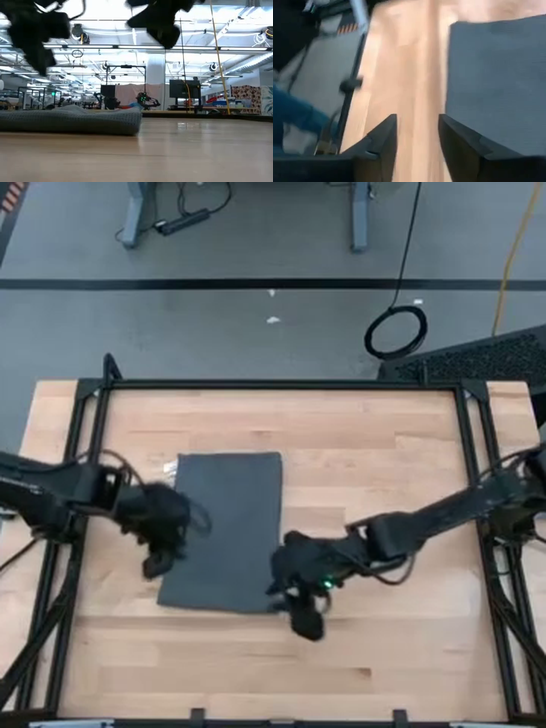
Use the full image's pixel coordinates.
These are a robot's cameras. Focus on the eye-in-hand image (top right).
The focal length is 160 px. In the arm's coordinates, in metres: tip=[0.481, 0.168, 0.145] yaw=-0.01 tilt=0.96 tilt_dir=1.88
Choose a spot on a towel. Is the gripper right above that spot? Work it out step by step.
Towel: pixel (508, 75)
Going straight down, the gripper lands at: (453, 155)
Offset right in the image: about 0.098 m
Offset up in the image: about 0.104 m
Image right, in the arm's axes = (cos(yaw), sin(yaw)) = (cos(-0.01), sin(-0.01)) = (1.000, -0.010)
Image up, in the arm's axes = (-sin(yaw), cos(yaw)) = (0.010, 1.000)
Move = offset right * image right + offset up * image up = 0.098 * (1.000, -0.010) + 0.104 * (0.010, 1.000) = (0.099, 0.103) m
Goal = tip + move = (0.481, 0.168) + (0.099, 0.103) = (0.580, 0.271) m
Length of the move = sqrt(0.099^2 + 0.103^2) = 0.143 m
Lined up (within 0.02 m)? 0.143 >= 0.02, so no
